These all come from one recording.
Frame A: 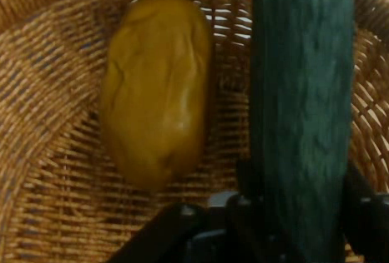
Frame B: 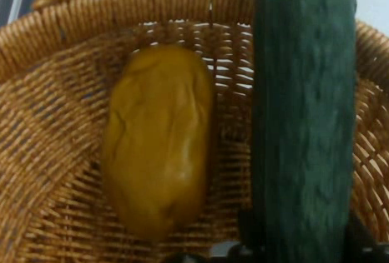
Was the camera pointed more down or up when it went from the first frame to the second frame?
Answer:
Up
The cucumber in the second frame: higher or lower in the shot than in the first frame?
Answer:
Lower
